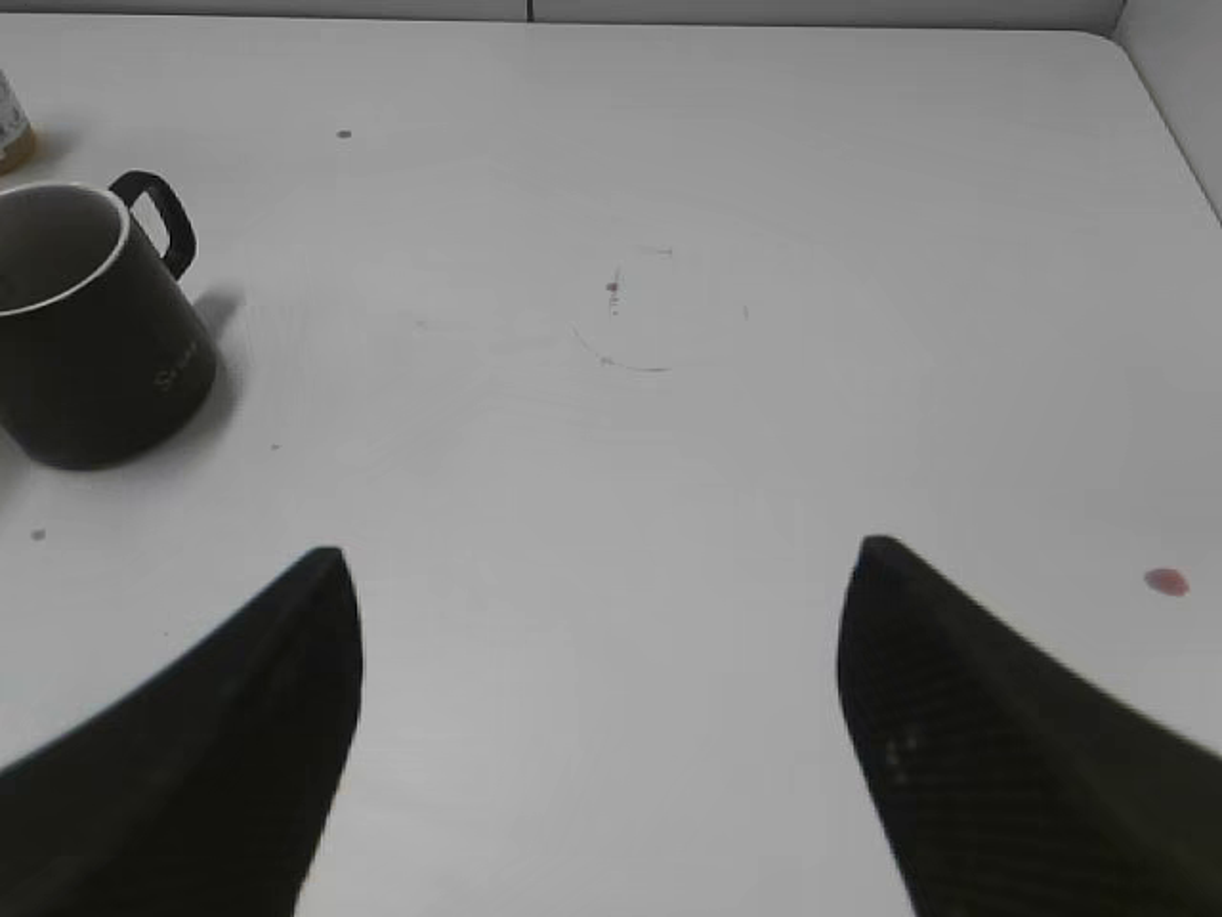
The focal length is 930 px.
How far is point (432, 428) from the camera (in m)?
0.414
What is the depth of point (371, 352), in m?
0.444
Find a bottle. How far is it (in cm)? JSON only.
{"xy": [14, 125], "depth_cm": 52.7}
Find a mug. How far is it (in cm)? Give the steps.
Location: (107, 354)
Edges: (108, 190), (108, 463)
Span in the image = 463 - 190 = 273 px
Physical span ≈ 11.2 cm
Distance from the camera = focal length × physical span / span in the image = 930 × 11.2 / 273 = 38.2 cm
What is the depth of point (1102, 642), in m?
0.347
